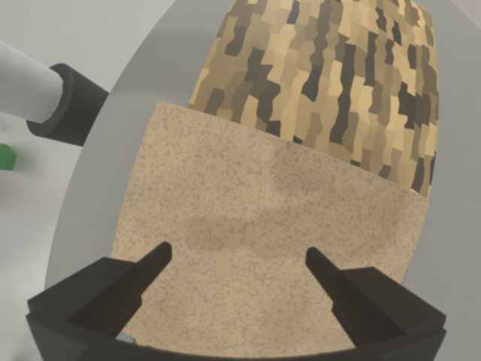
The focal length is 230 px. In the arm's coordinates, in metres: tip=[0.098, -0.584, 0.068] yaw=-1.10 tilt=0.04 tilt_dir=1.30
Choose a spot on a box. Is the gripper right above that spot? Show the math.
Box: at (252, 236)
Spot straight below the gripper: (240, 245)
Gap right in the picture ~ 0.008 m
Gap up in the picture ~ 0.007 m
Picture right, in the arm's axes = (cos(yaw), sin(yaw)) = (cos(-1.10), sin(-1.10)) = (0.454, -0.891)
Picture up, in the arm's axes = (-sin(yaw), cos(yaw)) = (0.891, 0.454)
Move = gap right * picture right + gap up * picture up = 0.008 * (0.454, -0.891) + 0.007 * (0.891, 0.454) = (0.010, -0.004) m
Goal = tip + move = (0.098, -0.584) + (0.010, -0.004) = (0.108, -0.588) m
Length of the move = sqrt(0.010**2 + (-0.004)**2) = 0.011 m
Lined up (within 0.02 m)? 0.011 < 0.02, so yes
